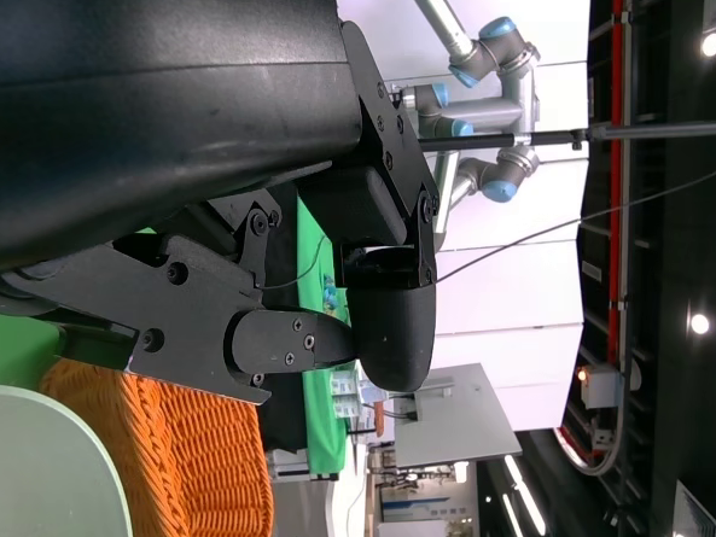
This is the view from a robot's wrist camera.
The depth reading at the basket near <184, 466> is 0.47 meters.
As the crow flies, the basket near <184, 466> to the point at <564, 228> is 1.99 meters.
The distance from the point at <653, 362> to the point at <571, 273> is 2.91 meters.
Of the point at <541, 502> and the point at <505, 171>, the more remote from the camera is the point at <541, 502>.
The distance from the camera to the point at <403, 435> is 1.46 meters.
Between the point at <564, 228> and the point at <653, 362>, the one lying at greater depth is the point at <653, 362>.
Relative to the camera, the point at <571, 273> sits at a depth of 2.16 meters.
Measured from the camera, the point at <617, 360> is 4.68 meters away.
